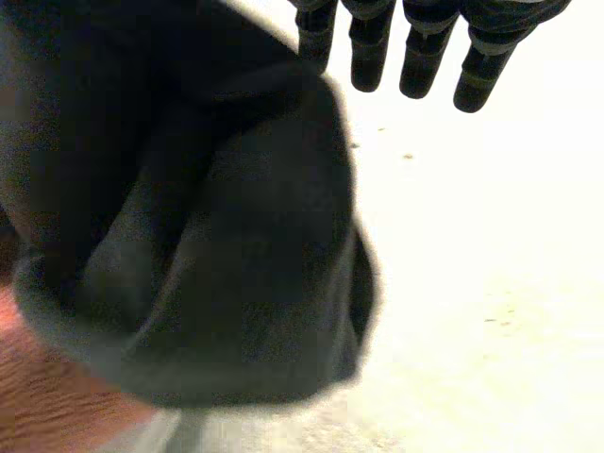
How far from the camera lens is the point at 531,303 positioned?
0.53 metres

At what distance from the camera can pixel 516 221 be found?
0.51m

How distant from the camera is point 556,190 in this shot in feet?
1.66

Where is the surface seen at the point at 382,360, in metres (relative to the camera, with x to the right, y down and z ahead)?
(0.124, 0.203, 0.549)

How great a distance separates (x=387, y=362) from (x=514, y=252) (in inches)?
9.49

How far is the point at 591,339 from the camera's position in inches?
20.83

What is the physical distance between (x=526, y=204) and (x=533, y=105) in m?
0.13

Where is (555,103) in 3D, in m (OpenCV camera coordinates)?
(0.344, -0.161, 0.494)

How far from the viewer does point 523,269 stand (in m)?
0.52

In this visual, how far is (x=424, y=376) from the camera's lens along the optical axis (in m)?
0.55

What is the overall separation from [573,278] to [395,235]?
25.8cm

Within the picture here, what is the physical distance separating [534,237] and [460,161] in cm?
15.0

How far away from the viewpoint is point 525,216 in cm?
51.3

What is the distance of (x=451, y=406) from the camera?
21.72 inches

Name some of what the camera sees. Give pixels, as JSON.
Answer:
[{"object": "dark cloth", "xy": [208, 244]}]
